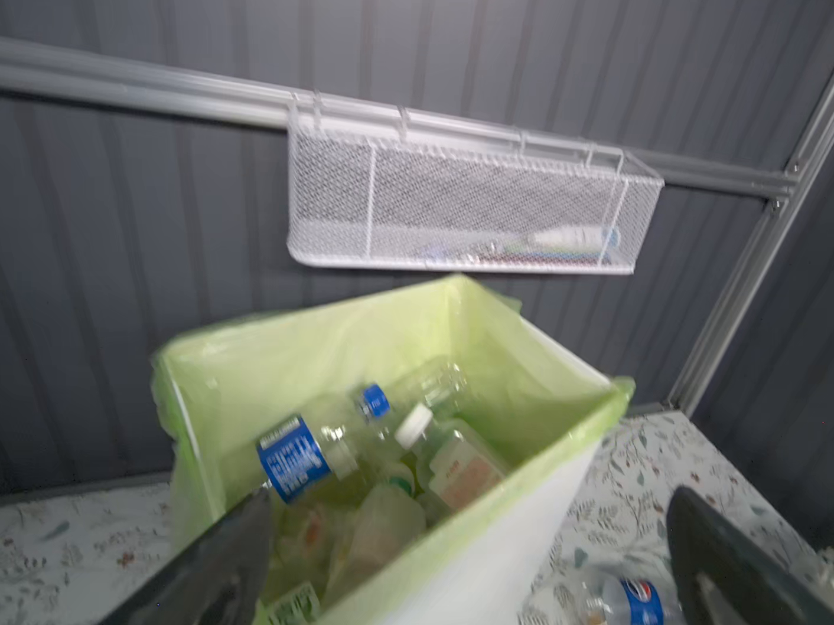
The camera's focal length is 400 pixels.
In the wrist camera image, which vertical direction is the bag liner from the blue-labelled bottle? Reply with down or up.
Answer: up
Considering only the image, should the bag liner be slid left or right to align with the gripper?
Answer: right
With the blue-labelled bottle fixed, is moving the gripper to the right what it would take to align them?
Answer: no
